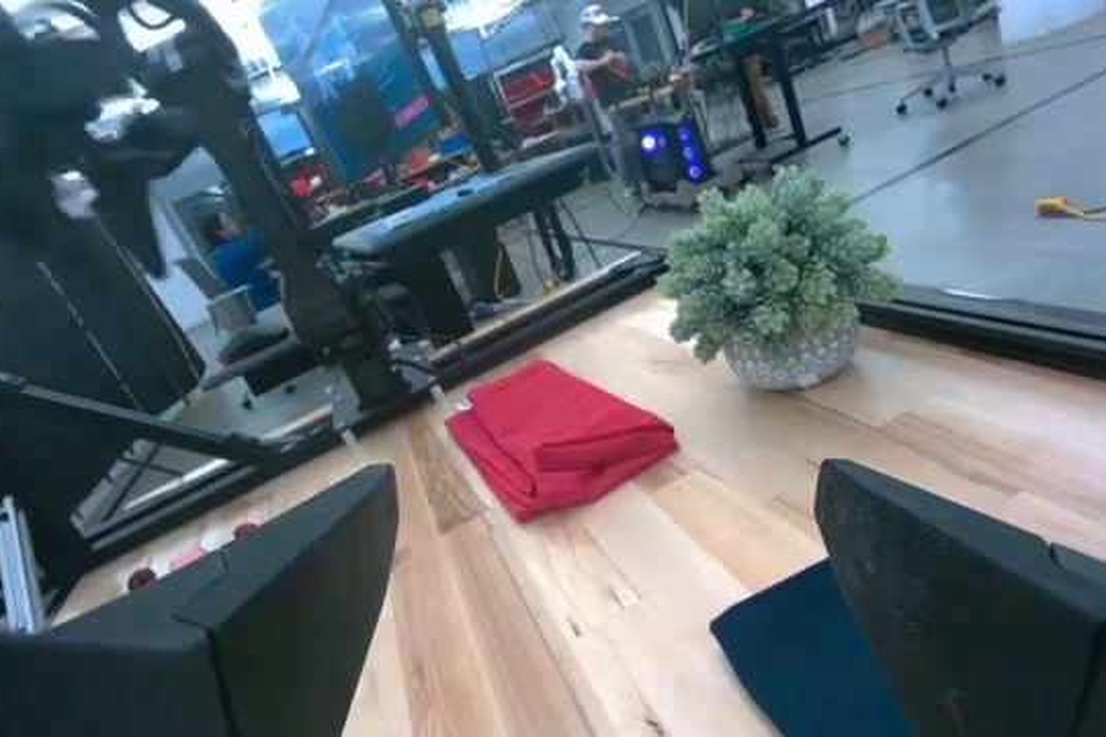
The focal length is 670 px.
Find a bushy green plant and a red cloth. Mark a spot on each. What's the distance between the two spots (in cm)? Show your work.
Bushy green plant: pixel (773, 275), depth ~ 40.0 cm
Red cloth: pixel (549, 449), depth ~ 46.3 cm
Gap across the image ~ 17.5 cm
Depth gap = 46.3 - 40.0 = 6.3 cm
Straight-line distance = sqrt(gap across the image**2 + depth gap**2) = sqrt(17.5**2 + 6.3**2) = 18.6 cm
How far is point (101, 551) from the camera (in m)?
0.698
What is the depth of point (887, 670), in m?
0.089
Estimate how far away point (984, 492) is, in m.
0.322
